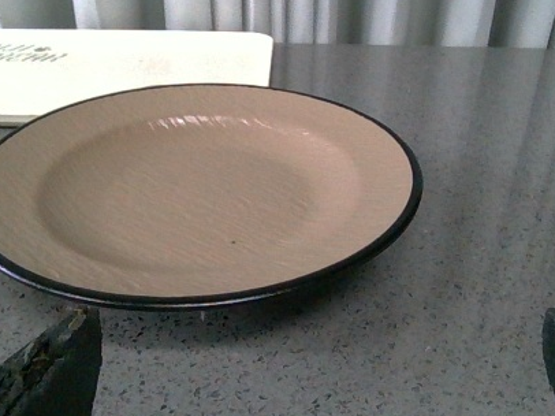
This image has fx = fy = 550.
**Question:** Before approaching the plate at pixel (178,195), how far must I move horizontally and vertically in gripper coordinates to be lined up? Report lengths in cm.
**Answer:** You'd move 5.9 cm to the left and 8.4 cm down.

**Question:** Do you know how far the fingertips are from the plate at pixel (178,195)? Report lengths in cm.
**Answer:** About 22.2 cm straight-line.

